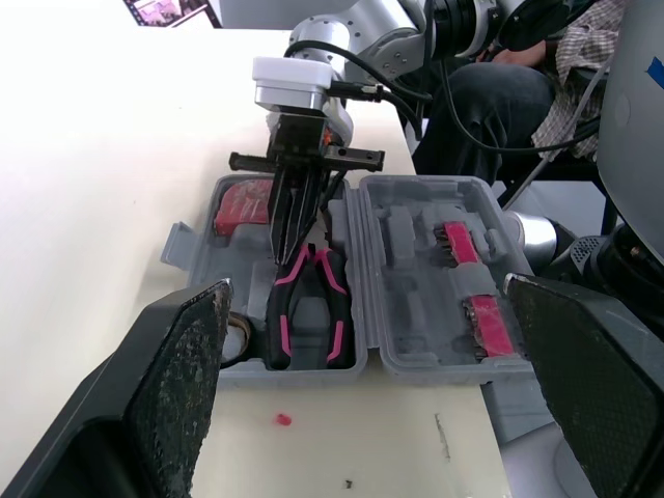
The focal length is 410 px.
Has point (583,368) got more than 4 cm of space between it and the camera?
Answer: yes
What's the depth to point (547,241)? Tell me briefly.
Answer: Roughly 42.6 cm from the viewpoint.
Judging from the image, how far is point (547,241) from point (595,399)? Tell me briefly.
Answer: Roughly 39.6 cm in a straight line.
